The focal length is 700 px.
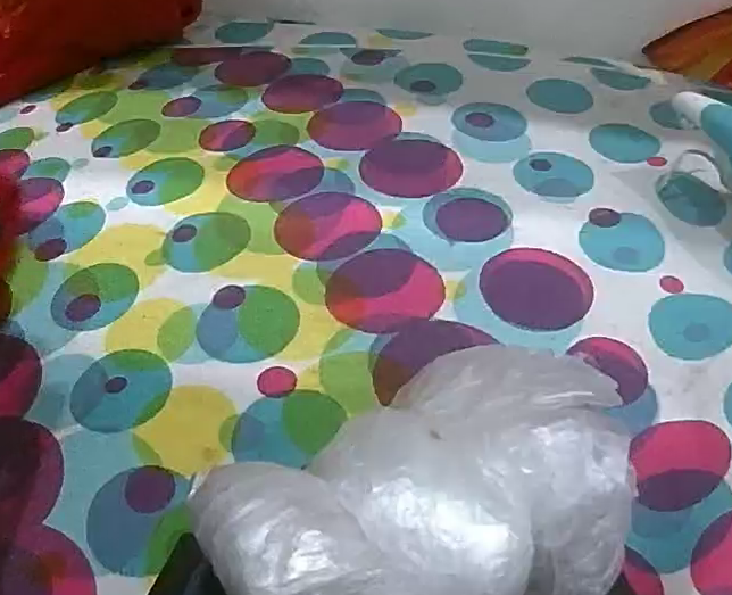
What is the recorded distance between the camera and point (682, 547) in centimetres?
12.2

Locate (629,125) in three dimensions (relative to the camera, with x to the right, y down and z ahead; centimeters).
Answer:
(9.0, -6.1, 22.7)

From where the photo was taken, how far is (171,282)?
17.8cm

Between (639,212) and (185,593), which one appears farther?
(639,212)

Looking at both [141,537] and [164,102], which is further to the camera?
[164,102]

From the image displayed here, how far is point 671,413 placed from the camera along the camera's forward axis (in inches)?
5.68

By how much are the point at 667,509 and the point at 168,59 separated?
0.806 ft

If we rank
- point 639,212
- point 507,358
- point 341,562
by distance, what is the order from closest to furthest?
point 341,562, point 507,358, point 639,212

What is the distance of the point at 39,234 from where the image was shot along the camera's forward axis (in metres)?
0.196

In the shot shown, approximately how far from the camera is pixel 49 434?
5.74 inches

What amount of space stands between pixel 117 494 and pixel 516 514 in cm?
8.5

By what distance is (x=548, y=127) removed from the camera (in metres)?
0.225

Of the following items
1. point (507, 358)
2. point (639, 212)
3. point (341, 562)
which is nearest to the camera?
point (341, 562)

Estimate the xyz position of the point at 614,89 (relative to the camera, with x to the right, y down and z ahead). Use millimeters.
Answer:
(93, -80, 246)

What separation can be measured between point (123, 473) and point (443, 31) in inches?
8.61

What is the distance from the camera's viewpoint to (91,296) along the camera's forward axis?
0.176m

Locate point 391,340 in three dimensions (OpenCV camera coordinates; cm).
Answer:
(0.6, 1.0, 16.2)

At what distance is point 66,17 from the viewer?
242mm

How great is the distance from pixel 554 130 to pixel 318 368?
0.403 feet

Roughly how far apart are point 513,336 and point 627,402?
1.23 inches

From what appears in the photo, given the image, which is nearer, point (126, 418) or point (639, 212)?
point (126, 418)

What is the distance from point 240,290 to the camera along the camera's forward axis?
0.575 ft

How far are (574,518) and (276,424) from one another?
7.2 cm
